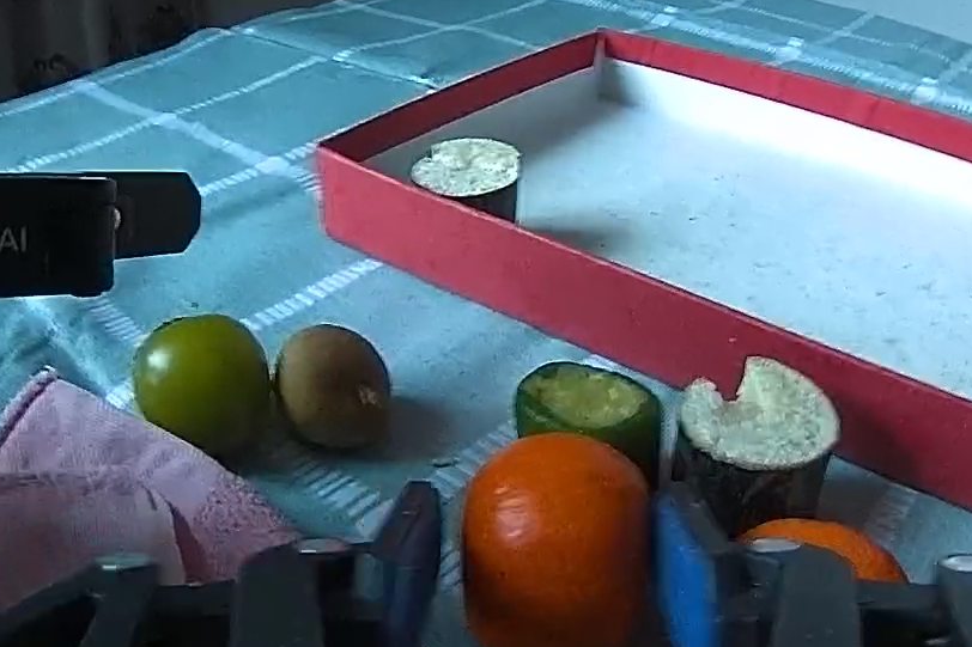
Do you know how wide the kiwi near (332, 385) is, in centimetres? Roughly 2.8 cm
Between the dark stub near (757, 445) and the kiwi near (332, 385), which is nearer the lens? The dark stub
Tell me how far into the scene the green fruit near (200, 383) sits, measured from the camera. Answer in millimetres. Roughly 196 mm
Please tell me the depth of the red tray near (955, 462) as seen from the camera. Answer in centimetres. Roughly 19.6 cm
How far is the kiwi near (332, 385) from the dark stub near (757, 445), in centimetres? Roughly 9.8 cm
